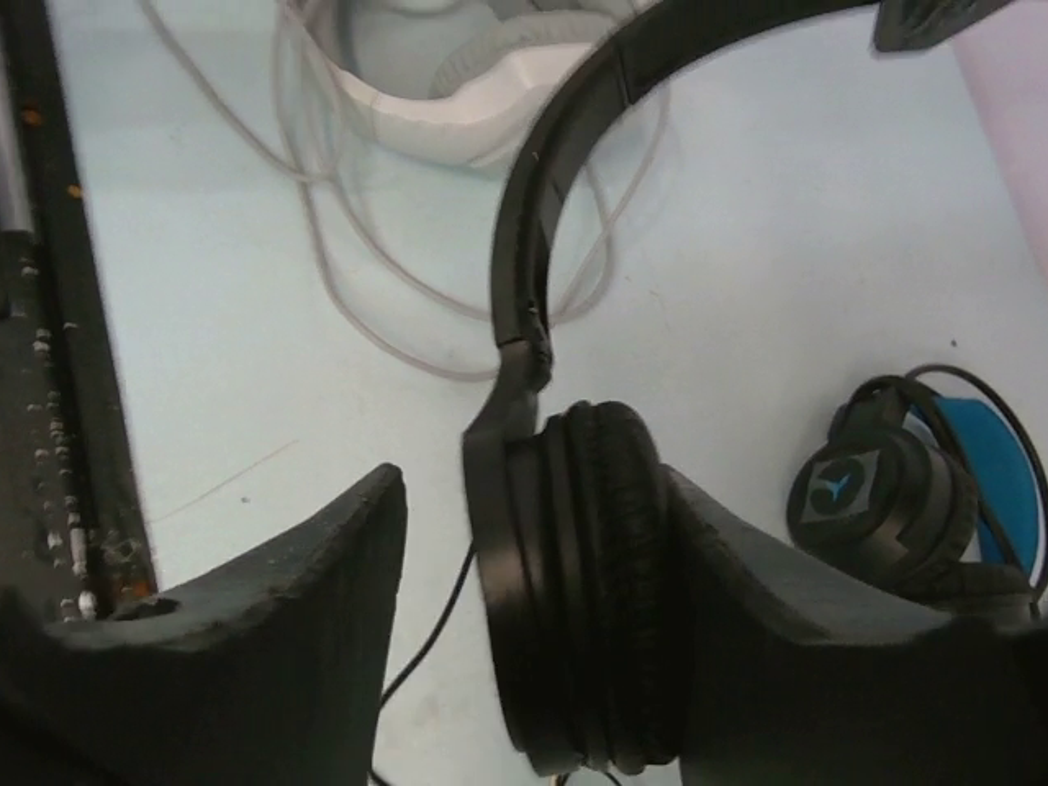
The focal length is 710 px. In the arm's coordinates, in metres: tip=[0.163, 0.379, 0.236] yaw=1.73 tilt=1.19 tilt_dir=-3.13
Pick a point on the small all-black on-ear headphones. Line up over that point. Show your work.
Small all-black on-ear headphones: pixel (564, 482)
Going straight down, the gripper lands at: (521, 478)
Gap right in the image ≈ -0.004 m
Gap up in the image ≈ -0.005 m
Image right, in the arm's axes = (cos(yaw), sin(yaw)) = (cos(1.73), sin(1.73)) = (-0.159, 0.987)
Image up, in the arm's axes = (-sin(yaw), cos(yaw)) = (-0.987, -0.159)
Move = gap right · image right + gap up · image up = -0.004 · (-0.159, 0.987) + (-0.005) · (-0.987, -0.159) = (0.006, -0.003) m
Target = tip + move = (0.163, 0.379) + (0.006, -0.003) = (0.169, 0.376) m
Length of the move = √(0.006² + (-0.003)²) = 0.007 m
Lined up before the move (within 0.02 m)? 0.007 < 0.02, so yes
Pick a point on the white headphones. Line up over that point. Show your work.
White headphones: pixel (444, 97)
Going straight down, the gripper lands at: (521, 478)
Gap right in the image ≈ 0.015 m, ignoring height (the point only appears left of the landing spot because of the viewpoint)
Gap up in the image ≈ 0.221 m
Image right, in the arm's axes = (cos(yaw), sin(yaw)) = (cos(1.73), sin(1.73)) = (-0.159, 0.987)
Image up, in the arm's axes = (-sin(yaw), cos(yaw)) = (-0.987, -0.159)
Move = gap right · image right + gap up · image up = 0.015 · (-0.159, 0.987) + 0.221 · (-0.987, -0.159) = (-0.221, -0.020) m
Target = tip + move = (0.163, 0.379) + (-0.221, -0.020) = (-0.058, 0.359) m
Length of the move = √((-0.221)² + (-0.020)²) = 0.222 m
Lined up before the move (within 0.02 m)? 0.222 ≥ 0.02, so no
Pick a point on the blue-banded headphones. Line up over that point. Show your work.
Blue-banded headphones: pixel (898, 490)
Going straight down, the gripper lands at: (521, 478)
Gap right in the image ≈ 0.263 m
Gap up in the image ≈ 0.027 m
Image right, in the arm's axes = (cos(yaw), sin(yaw)) = (cos(1.73), sin(1.73)) = (-0.159, 0.987)
Image up, in the arm's axes = (-sin(yaw), cos(yaw)) = (-0.987, -0.159)
Move = gap right · image right + gap up · image up = 0.263 · (-0.159, 0.987) + 0.027 · (-0.987, -0.159) = (-0.068, 0.255) m
Target = tip + move = (0.163, 0.379) + (-0.068, 0.255) = (0.095, 0.634) m
Length of the move = √((-0.068)² + 0.255²) = 0.264 m
Lined up before the move (within 0.02 m)? 0.264 ≥ 0.02, so no
